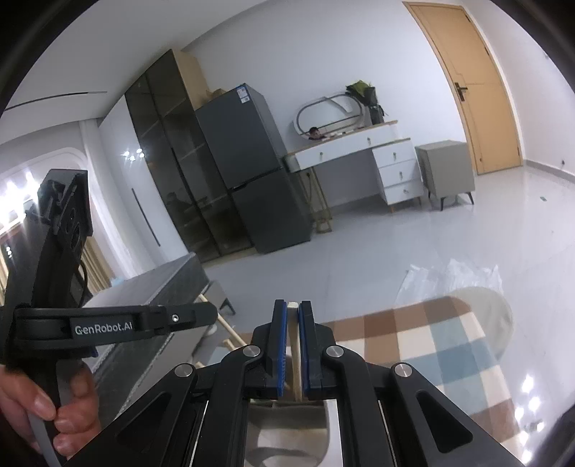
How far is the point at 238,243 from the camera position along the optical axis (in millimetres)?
2094

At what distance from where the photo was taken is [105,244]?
228.2 centimetres

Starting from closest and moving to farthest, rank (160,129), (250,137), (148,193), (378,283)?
(378,283) < (250,137) < (160,129) < (148,193)

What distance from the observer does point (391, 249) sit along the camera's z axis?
4.139ft

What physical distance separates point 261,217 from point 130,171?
1.72 meters

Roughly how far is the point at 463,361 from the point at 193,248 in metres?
2.39

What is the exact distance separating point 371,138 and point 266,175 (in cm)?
85.5

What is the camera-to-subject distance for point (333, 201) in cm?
221.2

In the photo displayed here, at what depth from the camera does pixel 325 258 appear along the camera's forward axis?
149.6 centimetres

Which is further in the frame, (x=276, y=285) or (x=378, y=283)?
(x=276, y=285)

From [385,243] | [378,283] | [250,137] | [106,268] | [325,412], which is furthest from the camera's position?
[106,268]

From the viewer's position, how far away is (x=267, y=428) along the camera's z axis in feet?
0.63

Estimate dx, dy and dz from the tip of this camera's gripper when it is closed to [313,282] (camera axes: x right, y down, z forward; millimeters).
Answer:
(117, 156, 1170)

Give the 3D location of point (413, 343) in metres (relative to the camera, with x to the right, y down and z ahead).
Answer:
(0.209, 0.163, 0.319)

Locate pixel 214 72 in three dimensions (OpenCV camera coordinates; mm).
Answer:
(-841, -1901, 1699)

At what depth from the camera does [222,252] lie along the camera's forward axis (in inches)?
85.31

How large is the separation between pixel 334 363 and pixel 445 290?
0.93 meters

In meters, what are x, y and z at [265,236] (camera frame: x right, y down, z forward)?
(-0.241, -0.115, 1.887)

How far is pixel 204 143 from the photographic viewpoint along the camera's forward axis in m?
1.68

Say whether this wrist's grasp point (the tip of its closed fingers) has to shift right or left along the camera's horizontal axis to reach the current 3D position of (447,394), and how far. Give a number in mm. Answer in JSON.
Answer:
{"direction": "right", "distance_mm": 218}

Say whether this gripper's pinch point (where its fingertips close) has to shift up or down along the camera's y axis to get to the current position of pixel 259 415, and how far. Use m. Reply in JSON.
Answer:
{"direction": "down", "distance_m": 0.136}

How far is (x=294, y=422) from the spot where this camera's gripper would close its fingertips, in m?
0.15

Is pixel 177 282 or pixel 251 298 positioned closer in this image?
pixel 177 282

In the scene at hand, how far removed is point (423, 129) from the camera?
164.5 centimetres

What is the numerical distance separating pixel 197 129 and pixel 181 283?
142.1 cm

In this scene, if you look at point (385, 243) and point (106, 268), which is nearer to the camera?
point (385, 243)

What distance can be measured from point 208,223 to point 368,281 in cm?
158.8
